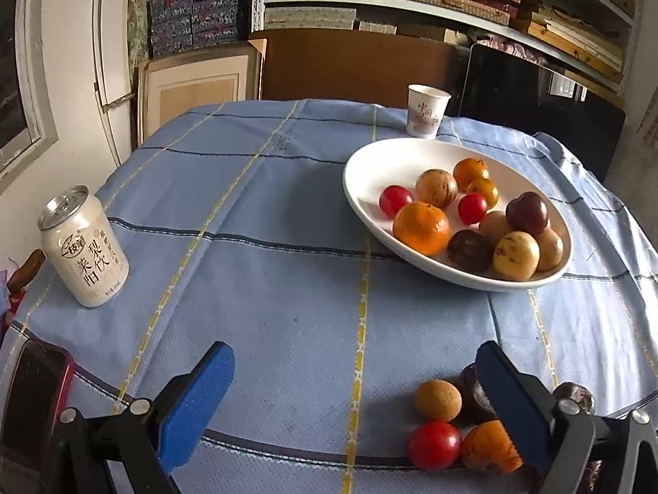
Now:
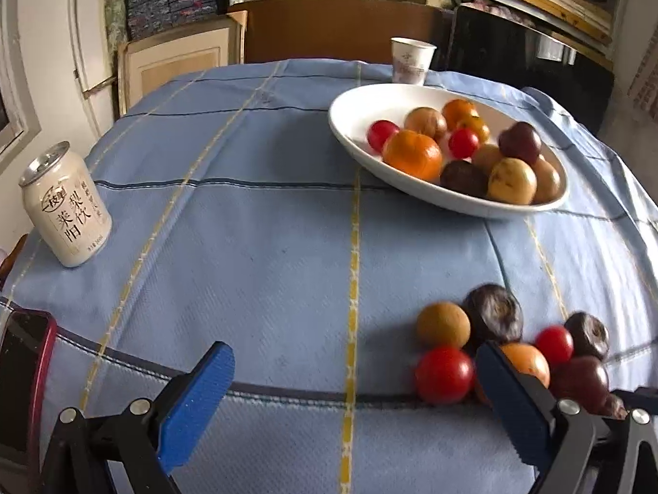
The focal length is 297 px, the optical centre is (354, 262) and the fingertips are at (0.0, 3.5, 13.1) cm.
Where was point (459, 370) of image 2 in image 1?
[448, 442]
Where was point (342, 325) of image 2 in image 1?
[346, 394]
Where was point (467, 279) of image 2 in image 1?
[465, 353]
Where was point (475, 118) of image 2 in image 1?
[485, 181]
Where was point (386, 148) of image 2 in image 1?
[396, 220]
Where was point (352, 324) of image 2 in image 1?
[356, 394]
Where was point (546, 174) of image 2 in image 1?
[550, 244]
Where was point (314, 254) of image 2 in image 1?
[323, 324]
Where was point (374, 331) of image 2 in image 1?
[376, 400]
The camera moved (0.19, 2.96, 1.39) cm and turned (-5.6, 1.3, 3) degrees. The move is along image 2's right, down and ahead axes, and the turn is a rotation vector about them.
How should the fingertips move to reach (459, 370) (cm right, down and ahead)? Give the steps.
Same point in image 1: (448, 442)
Lens distortion: too large to triangulate
Estimated depth ≈ 12.4 cm
Right of the camera ≈ 4.9 cm
Down from the camera ≈ 5.0 cm
From the fingertips = (right, down, depth) − fingertips = (4.9, 5.0, 12.4) − (0.0, 3.5, 13.1) = (4.9, 1.5, -0.7) cm
Would closing now pinch that exact spot? maybe
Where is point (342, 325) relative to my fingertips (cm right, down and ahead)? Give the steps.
Same point in image 1: (346, 394)
Lens distortion: too large to triangulate
Estimated depth ≈ 16.3 cm
Right of the camera = (x − centre x) × depth ÷ focal length = (342 − 354) × 16.3 ÷ 297 = -0.7 cm
Down from the camera = (y − centre y) × depth ÷ focal length = (325 − 262) × 16.3 ÷ 297 = 3.5 cm
From the fingertips = (right, down, depth) − fingertips = (-0.7, 3.5, 16.3) − (0.0, 3.5, 13.1) = (-0.7, 0.0, 3.2) cm
Would closing now pinch that exact spot? no
